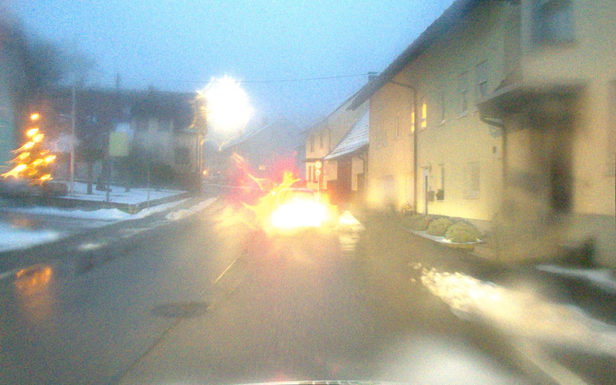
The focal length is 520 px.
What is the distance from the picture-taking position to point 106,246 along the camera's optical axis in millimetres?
13198

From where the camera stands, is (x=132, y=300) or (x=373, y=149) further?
(x=373, y=149)

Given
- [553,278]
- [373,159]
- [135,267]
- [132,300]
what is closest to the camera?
[132,300]

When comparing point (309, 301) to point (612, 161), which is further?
point (612, 161)

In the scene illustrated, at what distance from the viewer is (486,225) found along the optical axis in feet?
49.4

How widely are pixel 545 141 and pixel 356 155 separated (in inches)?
820

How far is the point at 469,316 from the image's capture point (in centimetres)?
631

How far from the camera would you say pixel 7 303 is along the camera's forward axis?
6.68 metres

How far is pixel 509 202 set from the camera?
44.3 ft

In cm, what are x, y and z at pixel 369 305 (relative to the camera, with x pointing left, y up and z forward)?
(-73, -145, 679)

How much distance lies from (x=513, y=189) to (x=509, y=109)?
1.96 m

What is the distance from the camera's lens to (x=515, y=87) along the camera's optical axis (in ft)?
35.3

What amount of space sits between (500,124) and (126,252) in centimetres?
987

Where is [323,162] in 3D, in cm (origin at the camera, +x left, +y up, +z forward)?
(-79, 197, 4043)

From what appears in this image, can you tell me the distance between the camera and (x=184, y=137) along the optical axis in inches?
1930

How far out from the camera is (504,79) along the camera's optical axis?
13.8 m

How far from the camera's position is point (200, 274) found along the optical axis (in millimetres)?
8951

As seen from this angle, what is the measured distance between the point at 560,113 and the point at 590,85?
0.74 metres

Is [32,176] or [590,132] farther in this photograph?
[32,176]

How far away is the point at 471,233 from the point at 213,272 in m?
7.69

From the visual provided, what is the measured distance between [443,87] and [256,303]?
14041 mm

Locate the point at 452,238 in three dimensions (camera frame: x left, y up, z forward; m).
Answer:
(-3.79, -1.26, 14.02)

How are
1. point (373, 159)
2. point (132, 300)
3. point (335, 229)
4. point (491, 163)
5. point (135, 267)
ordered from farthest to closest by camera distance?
1. point (373, 159)
2. point (335, 229)
3. point (491, 163)
4. point (135, 267)
5. point (132, 300)
